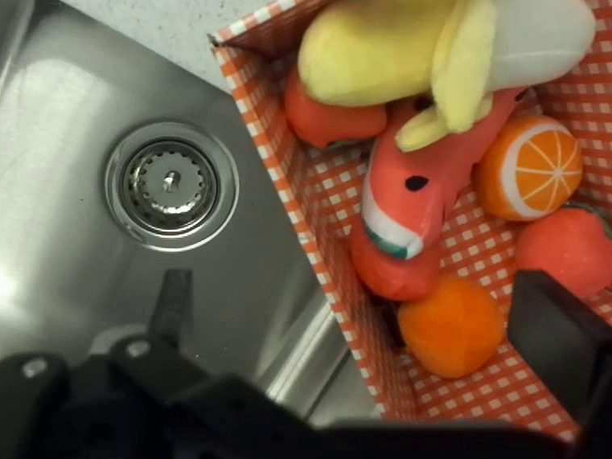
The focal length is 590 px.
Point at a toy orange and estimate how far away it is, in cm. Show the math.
Position in the image: (527, 174)
Edge pixels: (498, 217), (562, 125)
Size in the image = √((562 − 498)² + (217 − 125)²) = 112 px
Real size ≈ 5.6 cm
Depth = focal length × real size ÷ size in the image = 590 × 5.6 ÷ 112 = 29.5 cm
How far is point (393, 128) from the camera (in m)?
0.293
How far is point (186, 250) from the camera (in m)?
0.534
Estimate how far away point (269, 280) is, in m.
0.537
